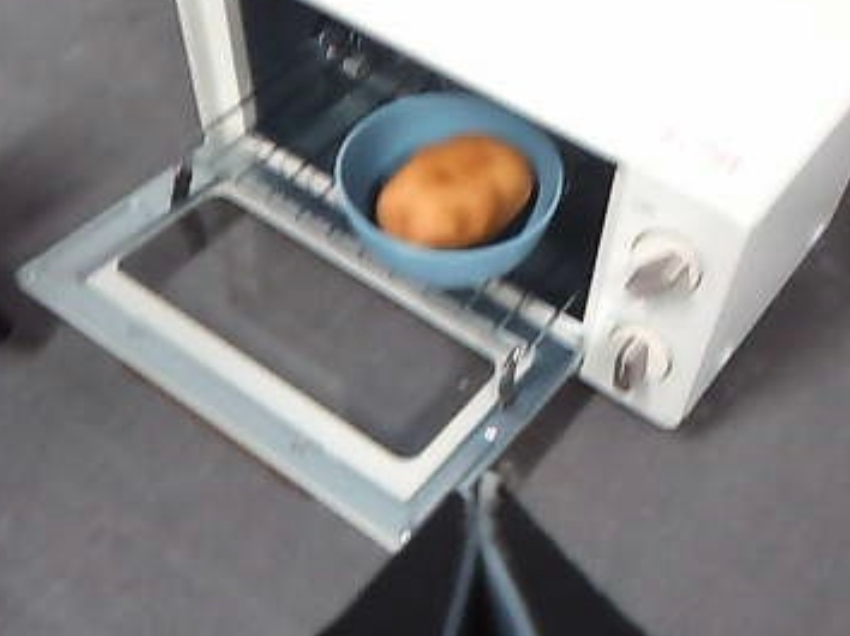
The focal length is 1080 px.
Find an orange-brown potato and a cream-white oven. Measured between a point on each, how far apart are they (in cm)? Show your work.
Orange-brown potato: pixel (455, 190), depth ≈ 55.2 cm
Cream-white oven: pixel (541, 94), depth ≈ 50.9 cm
Gap in the image plane ≈ 5.8 cm
Depth gap = 55.2 - 50.9 = 4.3 cm
Distance = sqrt(gap in the image plane^2 + depth gap^2) = sqrt(5.8^2 + 4.3^2) = 7.2 cm
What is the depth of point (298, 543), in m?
0.581
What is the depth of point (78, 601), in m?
0.550
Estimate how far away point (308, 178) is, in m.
0.677
